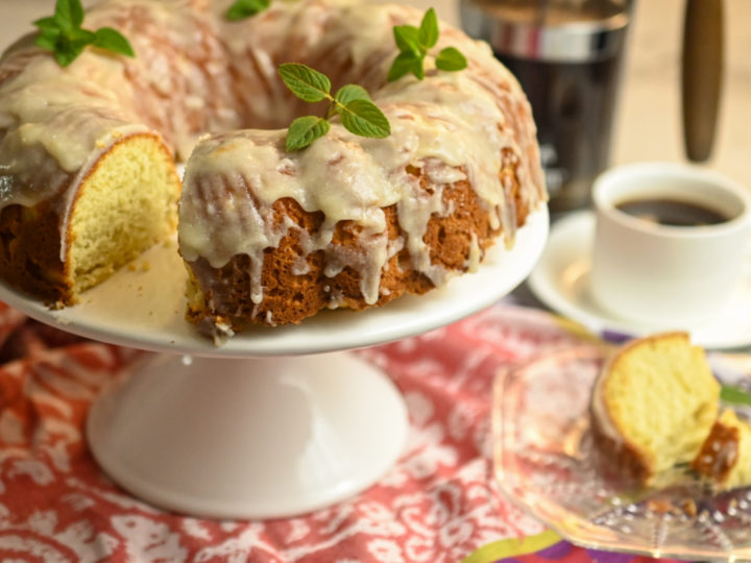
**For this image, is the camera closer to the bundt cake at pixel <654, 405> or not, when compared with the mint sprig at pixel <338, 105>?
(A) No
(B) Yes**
A

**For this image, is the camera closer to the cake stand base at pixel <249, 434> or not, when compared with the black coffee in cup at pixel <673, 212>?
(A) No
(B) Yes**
B

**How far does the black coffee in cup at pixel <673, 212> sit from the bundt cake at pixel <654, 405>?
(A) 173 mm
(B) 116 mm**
A

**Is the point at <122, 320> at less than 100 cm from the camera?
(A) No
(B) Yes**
B

